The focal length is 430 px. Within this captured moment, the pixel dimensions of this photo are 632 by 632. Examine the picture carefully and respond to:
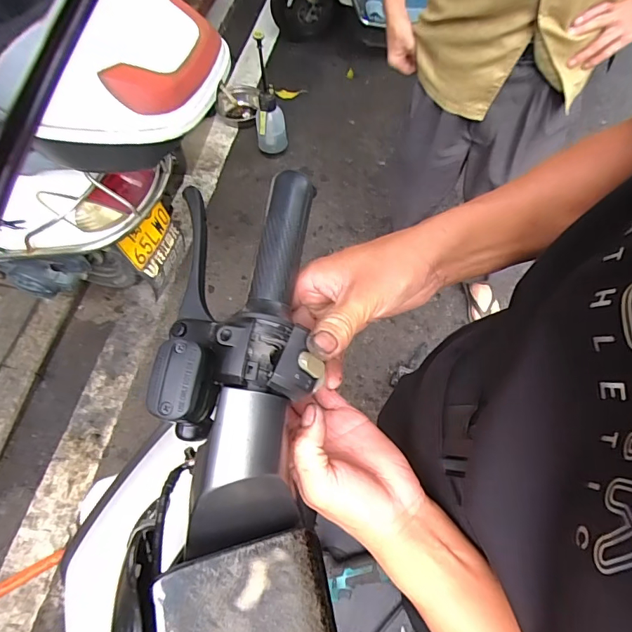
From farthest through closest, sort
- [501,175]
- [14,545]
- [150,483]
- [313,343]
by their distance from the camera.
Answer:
[14,545] → [501,175] → [150,483] → [313,343]

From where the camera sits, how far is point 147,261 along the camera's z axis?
1.26 metres

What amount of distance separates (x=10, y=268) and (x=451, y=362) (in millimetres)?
1315

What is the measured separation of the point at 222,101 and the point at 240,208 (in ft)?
1.85

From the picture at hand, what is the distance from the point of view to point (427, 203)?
1147 mm

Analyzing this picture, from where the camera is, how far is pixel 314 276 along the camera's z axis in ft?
1.03

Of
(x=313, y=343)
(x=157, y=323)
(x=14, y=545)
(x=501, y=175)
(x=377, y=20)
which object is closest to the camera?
(x=313, y=343)

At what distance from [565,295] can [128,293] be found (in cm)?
153.2

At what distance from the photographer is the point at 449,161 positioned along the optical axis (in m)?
0.99

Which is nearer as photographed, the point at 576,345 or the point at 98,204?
the point at 576,345

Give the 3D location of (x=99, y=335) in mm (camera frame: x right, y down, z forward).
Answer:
(-759, 68, 1499)

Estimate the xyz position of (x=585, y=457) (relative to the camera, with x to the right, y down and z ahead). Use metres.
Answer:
(0.140, 0.074, 0.223)

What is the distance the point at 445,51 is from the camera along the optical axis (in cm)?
81.0

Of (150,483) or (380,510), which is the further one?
(150,483)

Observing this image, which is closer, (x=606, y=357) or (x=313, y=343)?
(x=606, y=357)

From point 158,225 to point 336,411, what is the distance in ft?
3.59

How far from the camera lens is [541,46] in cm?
72.8

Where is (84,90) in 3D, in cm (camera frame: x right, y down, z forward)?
(-36.1, -35.1, 66.8)

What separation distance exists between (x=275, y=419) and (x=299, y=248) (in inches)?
4.85

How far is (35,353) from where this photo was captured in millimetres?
1404

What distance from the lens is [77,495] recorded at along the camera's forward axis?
4.089 feet

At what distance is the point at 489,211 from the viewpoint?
0.32 meters

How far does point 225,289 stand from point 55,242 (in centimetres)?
61.5
